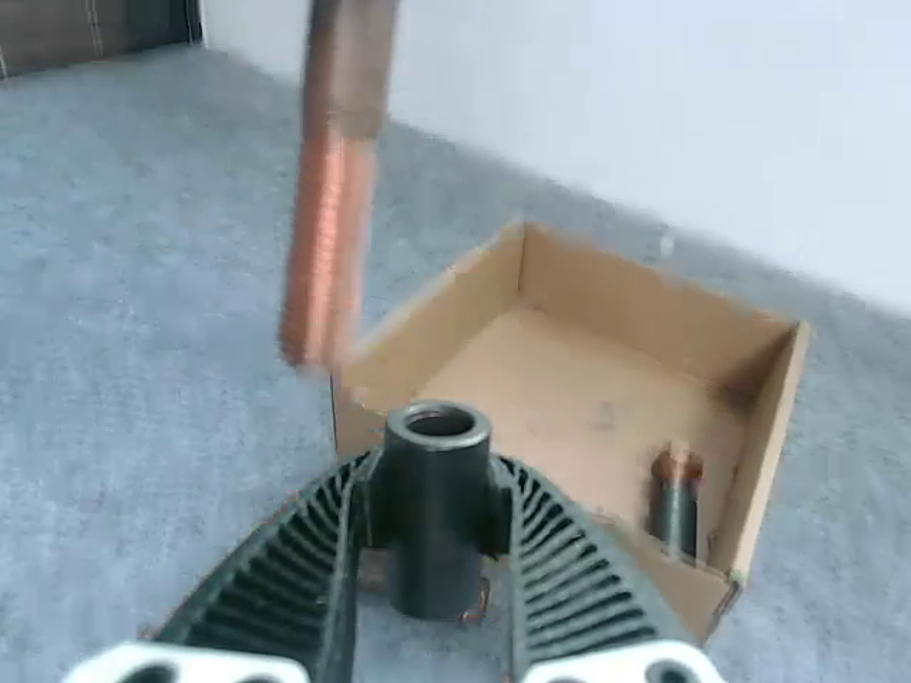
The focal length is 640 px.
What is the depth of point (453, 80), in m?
0.54
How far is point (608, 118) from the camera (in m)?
0.47
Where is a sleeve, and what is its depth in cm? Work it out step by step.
Position in the image: (434, 498)
Edge pixels: (436, 400), (436, 619)
Size in pixels = 619 - 400 = 219 px
Real size ≈ 3.9 cm
Distance = focal length × real size / size in pixels = 640 × 3.9 / 219 = 11.4 cm
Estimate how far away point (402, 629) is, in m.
0.22
